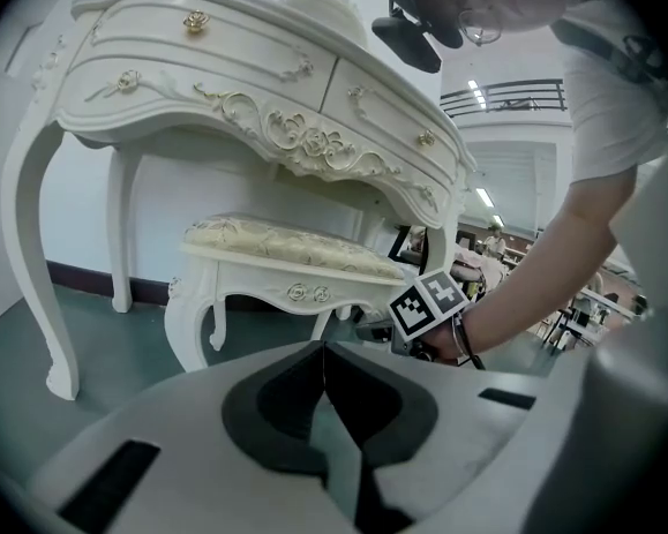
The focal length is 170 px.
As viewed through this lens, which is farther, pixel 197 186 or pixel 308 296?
pixel 197 186

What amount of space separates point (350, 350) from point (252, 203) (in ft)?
1.799

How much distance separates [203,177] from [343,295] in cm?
51.5

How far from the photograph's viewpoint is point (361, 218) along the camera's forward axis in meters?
0.727

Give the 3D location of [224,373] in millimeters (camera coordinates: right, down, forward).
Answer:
(-50, 50, 66)

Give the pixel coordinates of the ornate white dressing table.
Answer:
(244, 88)

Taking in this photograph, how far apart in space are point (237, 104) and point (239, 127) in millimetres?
30

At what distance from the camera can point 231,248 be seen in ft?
0.601

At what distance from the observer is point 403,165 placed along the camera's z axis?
28.0 cm

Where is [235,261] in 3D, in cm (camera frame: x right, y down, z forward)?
(-11.3, -0.6, 18.5)

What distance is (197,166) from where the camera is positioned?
37.3 cm

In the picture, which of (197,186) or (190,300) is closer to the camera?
(190,300)

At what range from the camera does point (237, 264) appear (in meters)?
0.189

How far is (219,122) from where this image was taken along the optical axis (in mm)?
141

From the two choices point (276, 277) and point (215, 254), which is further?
point (276, 277)

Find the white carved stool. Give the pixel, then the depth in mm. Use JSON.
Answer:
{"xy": [284, 256], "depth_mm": 214}

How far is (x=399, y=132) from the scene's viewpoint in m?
0.253

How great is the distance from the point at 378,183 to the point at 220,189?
1.496 feet

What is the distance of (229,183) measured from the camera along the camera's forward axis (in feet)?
1.450
